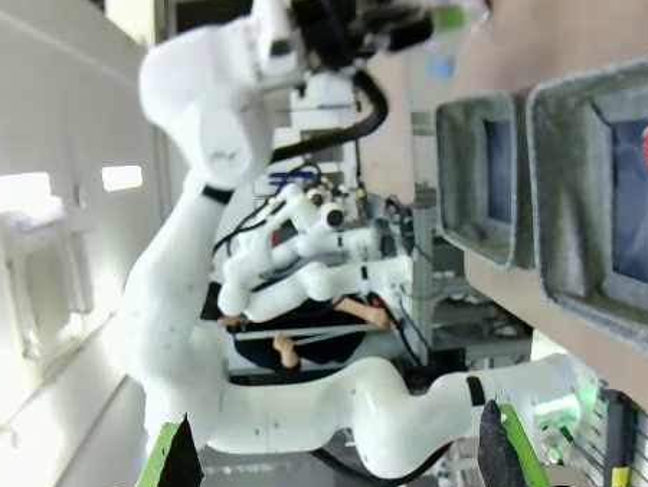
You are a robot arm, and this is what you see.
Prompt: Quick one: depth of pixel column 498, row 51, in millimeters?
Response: Around 744 mm.

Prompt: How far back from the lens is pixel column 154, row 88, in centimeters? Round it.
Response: Its depth is about 52 cm.

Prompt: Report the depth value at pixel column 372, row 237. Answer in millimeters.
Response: Looks like 2451 mm.

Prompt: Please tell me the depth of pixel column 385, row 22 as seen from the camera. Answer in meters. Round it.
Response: Looks like 0.51 m.

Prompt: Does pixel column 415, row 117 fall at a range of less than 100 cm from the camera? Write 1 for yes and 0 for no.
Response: 0

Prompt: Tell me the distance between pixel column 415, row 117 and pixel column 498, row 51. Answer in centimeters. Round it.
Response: They're about 108 cm apart.

